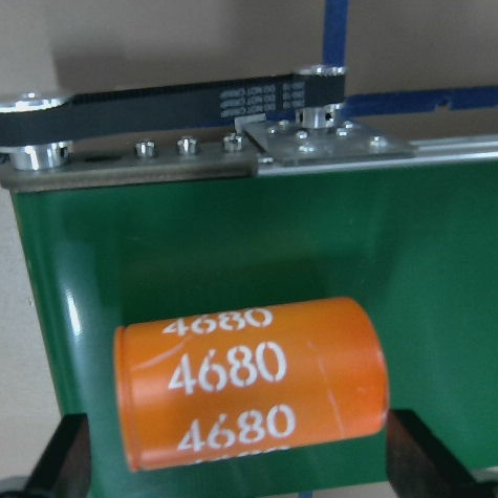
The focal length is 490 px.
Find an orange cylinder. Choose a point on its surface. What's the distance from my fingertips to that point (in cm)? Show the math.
Where the fingertips would meet: at (233, 422), depth ≈ 16.0 cm
Orange cylinder: at (254, 380), depth ≈ 14.9 cm
Ahead = object depth − fingertip depth = 14.9 − 16.0 = -1.1 cm
Right of the fingertips ≈ 0.5 cm
Down from the fingertips ≈ -1.7 cm
Straight-line distance = √(ahead² + right² + down²) = √((-1.1)² + 0.5² + (-1.7)²) = 2.1 cm
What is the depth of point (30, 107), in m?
0.141
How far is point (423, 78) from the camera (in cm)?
22.0
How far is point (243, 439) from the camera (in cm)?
15.0
